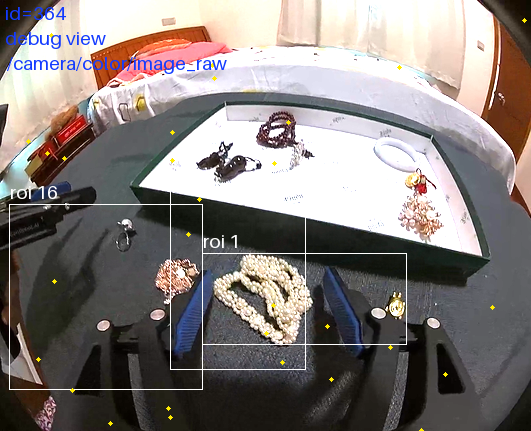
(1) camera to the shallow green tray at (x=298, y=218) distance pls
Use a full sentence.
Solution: The camera's distance to the shallow green tray at (x=298, y=218) comes out to 12.1cm.
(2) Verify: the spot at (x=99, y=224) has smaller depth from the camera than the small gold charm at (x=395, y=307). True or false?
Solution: false
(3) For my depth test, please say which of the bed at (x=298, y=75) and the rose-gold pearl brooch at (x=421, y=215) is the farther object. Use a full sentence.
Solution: When the bed at (x=298, y=75) and the rose-gold pearl brooch at (x=421, y=215) are compared by camera distance, the farther is the bed.
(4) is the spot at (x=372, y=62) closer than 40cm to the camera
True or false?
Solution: false
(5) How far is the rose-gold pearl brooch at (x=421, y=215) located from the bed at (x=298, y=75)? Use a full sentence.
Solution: The distance separating the rose-gold pearl brooch at (x=421, y=215) and the bed at (x=298, y=75) is roughly 45.9cm.
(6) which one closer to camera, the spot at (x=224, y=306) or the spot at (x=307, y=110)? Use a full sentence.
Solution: Checking the spot at (x=224, y=306) against the spot at (x=307, y=110), the one with less depth is the spot at (x=224, y=306).
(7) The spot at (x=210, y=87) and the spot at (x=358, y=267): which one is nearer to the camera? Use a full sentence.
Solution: Between the spot at (x=210, y=87) and the spot at (x=358, y=267), the one more in the foreground is the spot at (x=358, y=267).
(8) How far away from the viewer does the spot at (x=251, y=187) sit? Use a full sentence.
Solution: The depth of the spot at (x=251, y=187) is 19.2cm.
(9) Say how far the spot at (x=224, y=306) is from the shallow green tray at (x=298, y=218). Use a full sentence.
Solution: A straight line from the spot at (x=224, y=306) to the shallow green tray at (x=298, y=218) would be 7.4cm long.
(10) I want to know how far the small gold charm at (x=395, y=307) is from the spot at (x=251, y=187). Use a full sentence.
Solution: The direct distance between the small gold charm at (x=395, y=307) and the spot at (x=251, y=187) works out to 15.9cm.
